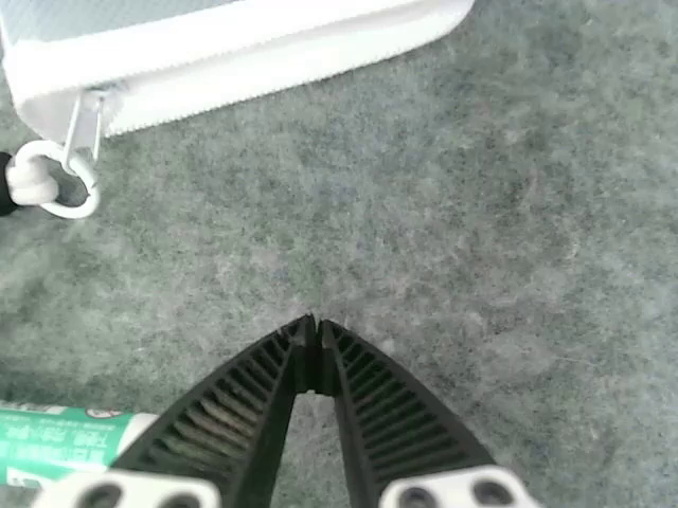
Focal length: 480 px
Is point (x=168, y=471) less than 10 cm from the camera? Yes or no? Yes.
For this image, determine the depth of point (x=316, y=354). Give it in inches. 5.3 in.
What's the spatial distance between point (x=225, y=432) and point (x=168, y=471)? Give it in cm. 1.3 cm.
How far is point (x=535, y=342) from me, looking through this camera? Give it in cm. 18.2 cm.
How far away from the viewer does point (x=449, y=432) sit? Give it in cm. 9.2 cm.
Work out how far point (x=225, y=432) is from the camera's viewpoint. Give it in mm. 90 mm.
